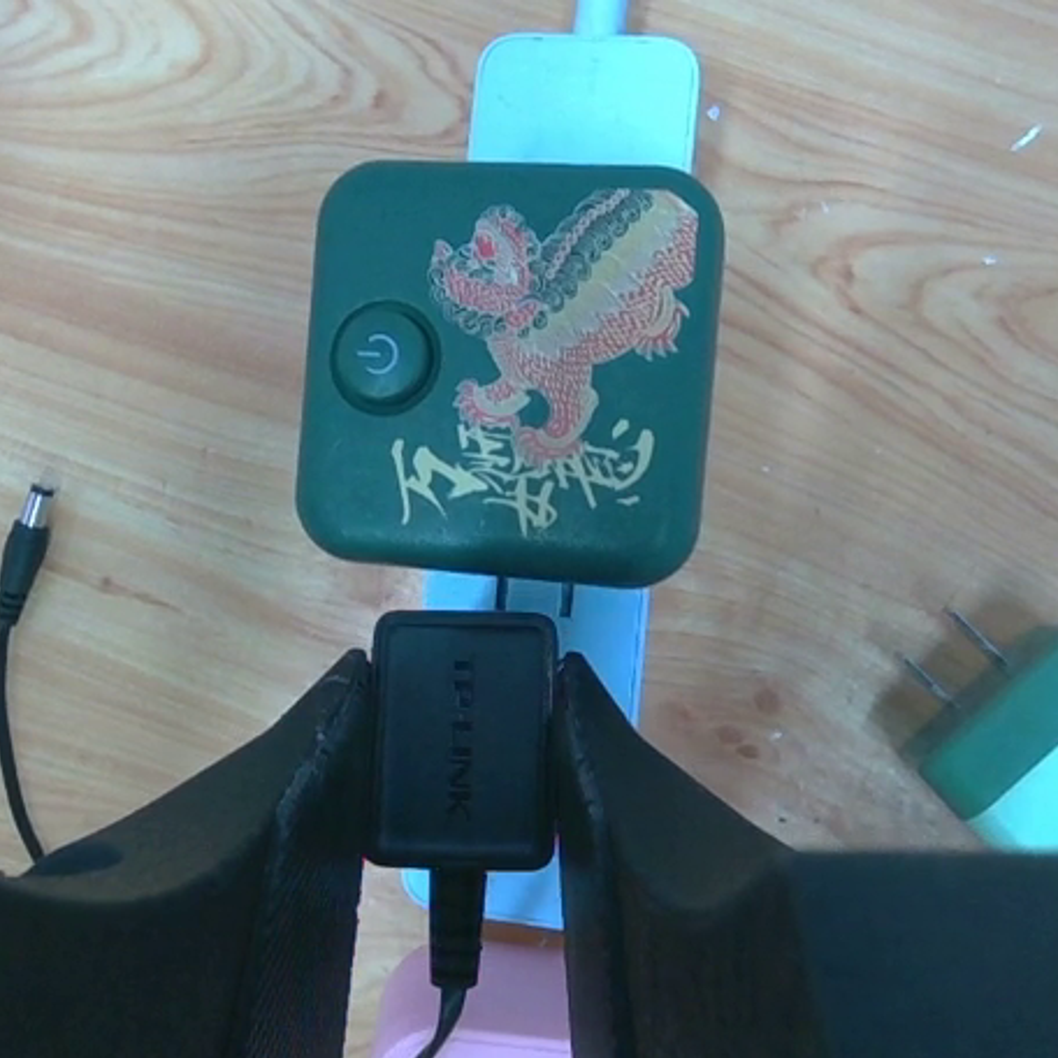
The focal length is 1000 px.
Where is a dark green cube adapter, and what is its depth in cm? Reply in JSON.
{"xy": [518, 279], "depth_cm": 13.3}
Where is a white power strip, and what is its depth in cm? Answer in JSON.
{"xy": [585, 98], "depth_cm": 19.2}
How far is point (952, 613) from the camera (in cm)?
20.8
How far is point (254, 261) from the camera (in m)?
0.230
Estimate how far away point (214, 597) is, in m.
0.232
